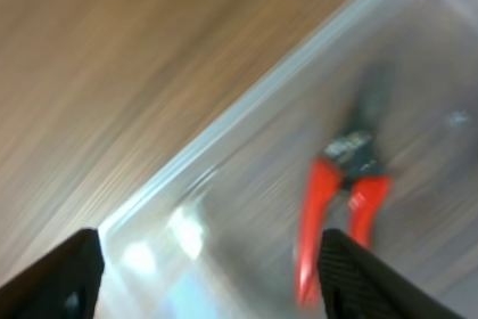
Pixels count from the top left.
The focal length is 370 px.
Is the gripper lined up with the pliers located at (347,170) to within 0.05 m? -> no
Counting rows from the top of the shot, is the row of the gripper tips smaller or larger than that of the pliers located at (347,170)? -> larger
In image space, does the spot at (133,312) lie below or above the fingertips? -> below
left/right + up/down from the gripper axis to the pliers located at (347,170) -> right 0.091 m, down 0.071 m
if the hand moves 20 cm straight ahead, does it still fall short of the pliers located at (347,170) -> no
